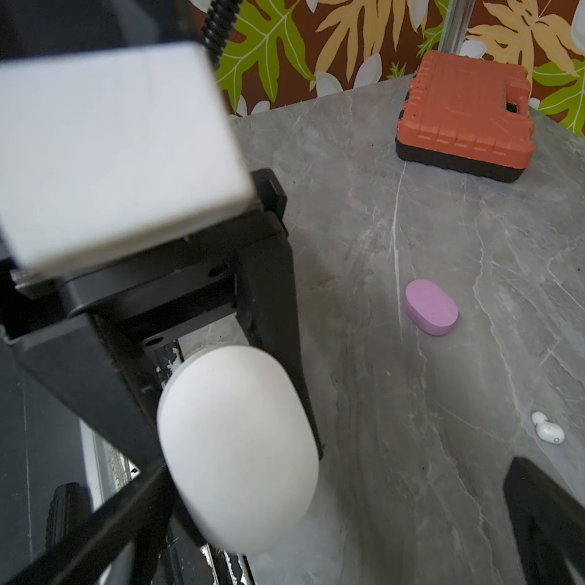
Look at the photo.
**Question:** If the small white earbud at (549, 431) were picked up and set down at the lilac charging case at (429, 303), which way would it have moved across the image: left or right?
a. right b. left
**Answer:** b

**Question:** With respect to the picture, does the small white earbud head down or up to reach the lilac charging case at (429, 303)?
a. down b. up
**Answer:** b

